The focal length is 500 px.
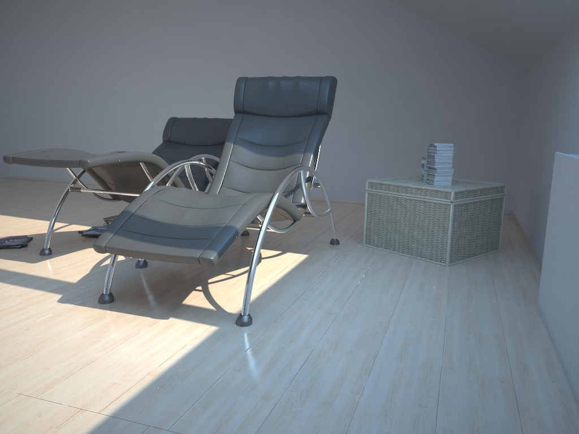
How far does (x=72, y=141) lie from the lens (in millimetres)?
7182

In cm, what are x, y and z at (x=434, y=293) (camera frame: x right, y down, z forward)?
(80, 42, 278)

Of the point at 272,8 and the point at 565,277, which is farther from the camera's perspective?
the point at 272,8

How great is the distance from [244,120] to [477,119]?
2.95 meters

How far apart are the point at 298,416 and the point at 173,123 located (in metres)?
3.53

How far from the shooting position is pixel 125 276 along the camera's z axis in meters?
2.97

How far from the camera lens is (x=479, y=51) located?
5.28m

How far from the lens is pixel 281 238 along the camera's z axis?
4.04m

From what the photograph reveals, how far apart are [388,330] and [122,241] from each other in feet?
4.19

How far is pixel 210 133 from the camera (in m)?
4.44

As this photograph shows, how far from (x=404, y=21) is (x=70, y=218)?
13.2 feet

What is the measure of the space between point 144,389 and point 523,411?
126 centimetres

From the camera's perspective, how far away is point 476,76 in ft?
17.5

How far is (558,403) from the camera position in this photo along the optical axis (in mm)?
1682

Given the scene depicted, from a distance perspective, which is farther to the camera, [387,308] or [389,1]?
[389,1]

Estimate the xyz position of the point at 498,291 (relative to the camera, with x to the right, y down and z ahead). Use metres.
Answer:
(1.18, 0.42, 2.83)

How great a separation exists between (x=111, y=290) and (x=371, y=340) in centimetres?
143

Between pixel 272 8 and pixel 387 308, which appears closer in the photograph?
pixel 387 308

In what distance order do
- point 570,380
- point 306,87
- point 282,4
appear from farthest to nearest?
1. point 282,4
2. point 306,87
3. point 570,380

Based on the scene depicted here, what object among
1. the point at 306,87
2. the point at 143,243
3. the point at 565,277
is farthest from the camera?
the point at 306,87

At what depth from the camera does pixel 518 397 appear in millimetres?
1714

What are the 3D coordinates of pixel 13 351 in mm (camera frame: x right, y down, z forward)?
(-1086, 528, 1972)

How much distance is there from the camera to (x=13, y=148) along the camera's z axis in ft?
24.8
